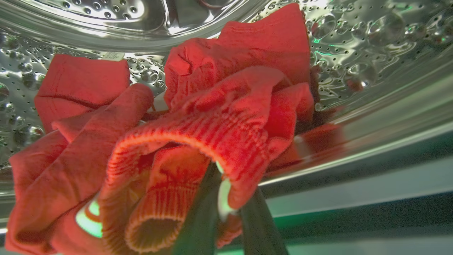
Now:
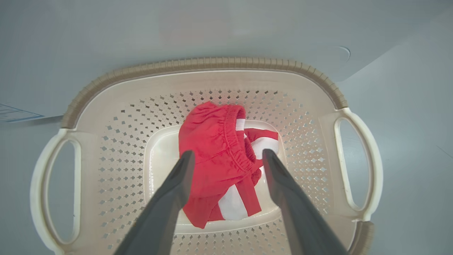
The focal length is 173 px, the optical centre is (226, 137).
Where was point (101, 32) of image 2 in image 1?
out of view
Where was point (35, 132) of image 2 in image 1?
out of view
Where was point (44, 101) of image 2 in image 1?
out of view
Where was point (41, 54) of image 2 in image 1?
out of view
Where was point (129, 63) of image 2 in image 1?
out of view
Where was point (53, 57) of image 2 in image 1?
out of view
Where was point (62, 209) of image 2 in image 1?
out of view
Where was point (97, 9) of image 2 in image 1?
out of view
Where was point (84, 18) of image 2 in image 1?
out of view
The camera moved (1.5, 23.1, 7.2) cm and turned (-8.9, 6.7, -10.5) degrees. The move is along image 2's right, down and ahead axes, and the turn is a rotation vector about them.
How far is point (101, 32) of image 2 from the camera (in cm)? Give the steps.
Same point in image 1: out of view, so can't triangulate
Estimated depth ≈ 13.3 cm
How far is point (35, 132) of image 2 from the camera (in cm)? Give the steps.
Same point in image 1: out of view, so can't triangulate
Estimated depth ≈ 27.1 cm
